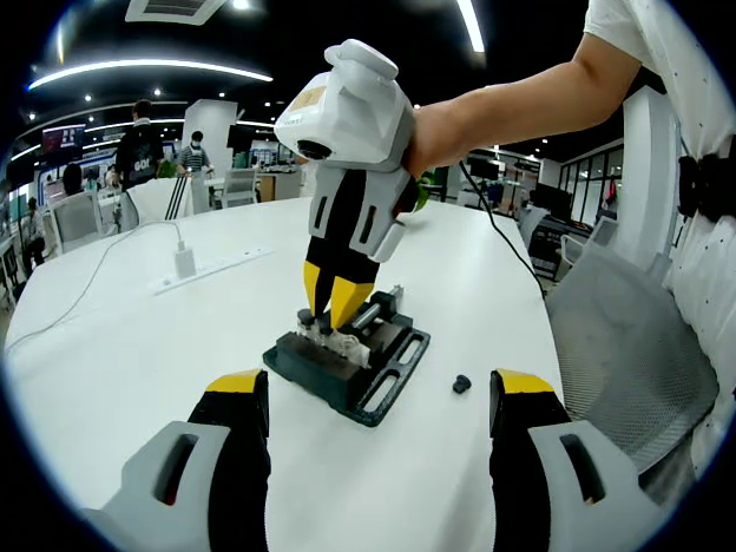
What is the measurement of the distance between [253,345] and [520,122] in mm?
353

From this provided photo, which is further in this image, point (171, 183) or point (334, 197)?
point (171, 183)

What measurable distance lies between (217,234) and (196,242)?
0.087 metres

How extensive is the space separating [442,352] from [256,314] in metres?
0.255

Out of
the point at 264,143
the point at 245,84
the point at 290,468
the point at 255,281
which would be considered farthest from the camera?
the point at 264,143

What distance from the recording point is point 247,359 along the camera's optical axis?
242mm

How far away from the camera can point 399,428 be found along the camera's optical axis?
18.7 centimetres

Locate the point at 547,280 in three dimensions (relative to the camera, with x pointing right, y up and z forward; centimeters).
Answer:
(212.3, -6.6, 239.7)

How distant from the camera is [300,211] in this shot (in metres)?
1.041

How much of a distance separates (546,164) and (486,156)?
1.830 m

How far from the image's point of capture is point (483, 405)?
211 millimetres

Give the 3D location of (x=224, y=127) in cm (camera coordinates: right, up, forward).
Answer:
(-298.8, 301.4, 385.1)

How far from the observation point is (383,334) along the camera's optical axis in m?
0.271

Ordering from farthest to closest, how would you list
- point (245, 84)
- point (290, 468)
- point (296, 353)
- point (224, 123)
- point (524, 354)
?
1. point (224, 123)
2. point (245, 84)
3. point (524, 354)
4. point (296, 353)
5. point (290, 468)

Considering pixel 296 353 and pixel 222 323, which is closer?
pixel 296 353

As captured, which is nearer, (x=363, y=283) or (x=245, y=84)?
(x=363, y=283)

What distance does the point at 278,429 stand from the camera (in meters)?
0.171

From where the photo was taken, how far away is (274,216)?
92.1cm

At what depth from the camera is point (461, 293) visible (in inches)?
17.76

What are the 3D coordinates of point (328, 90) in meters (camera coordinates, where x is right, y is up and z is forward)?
(-0.022, 0.098, 0.105)

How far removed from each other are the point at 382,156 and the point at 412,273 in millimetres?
400

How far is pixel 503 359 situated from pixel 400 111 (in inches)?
11.89

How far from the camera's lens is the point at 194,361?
216 millimetres
